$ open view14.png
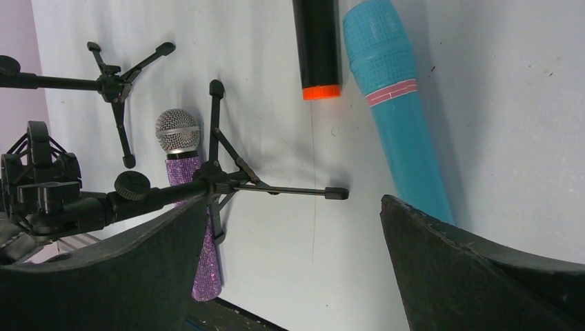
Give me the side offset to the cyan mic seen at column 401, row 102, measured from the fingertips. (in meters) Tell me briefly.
From here, 0.073 metres to the right.
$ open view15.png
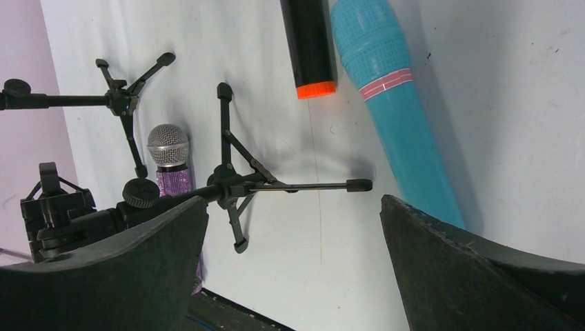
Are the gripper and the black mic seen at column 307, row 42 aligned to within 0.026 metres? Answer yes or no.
yes
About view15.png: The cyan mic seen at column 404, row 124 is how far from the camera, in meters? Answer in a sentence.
It's about 0.197 metres away.
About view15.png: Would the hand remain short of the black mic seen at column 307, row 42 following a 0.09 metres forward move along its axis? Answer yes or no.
yes
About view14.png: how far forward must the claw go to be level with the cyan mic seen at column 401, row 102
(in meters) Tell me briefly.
Approximately 0.082 metres.
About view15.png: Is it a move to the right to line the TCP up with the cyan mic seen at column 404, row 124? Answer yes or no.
yes
